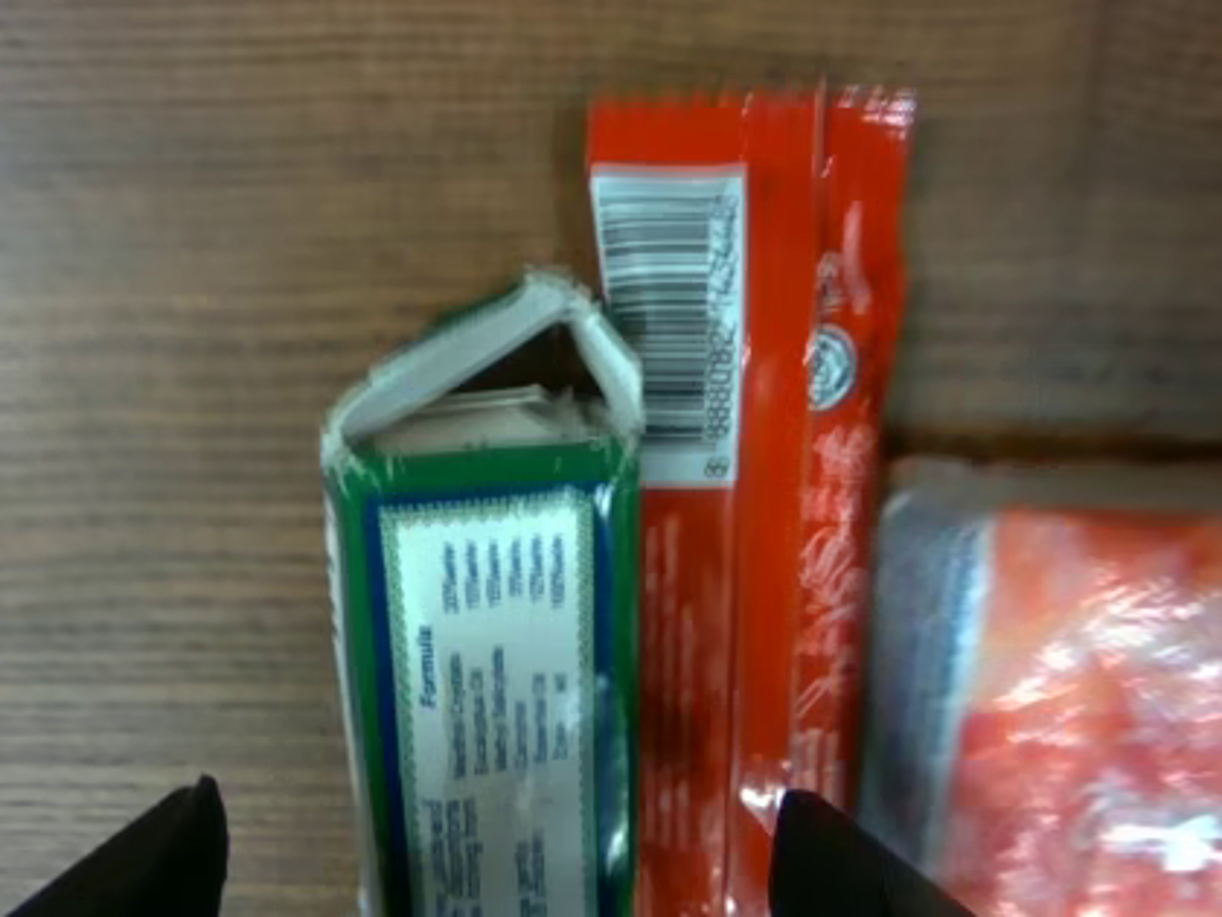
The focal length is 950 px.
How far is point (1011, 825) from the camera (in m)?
0.099
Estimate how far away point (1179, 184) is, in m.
0.107
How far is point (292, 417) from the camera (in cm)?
11.2
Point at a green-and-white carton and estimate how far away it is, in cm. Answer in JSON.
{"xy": [484, 475], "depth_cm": 8.2}
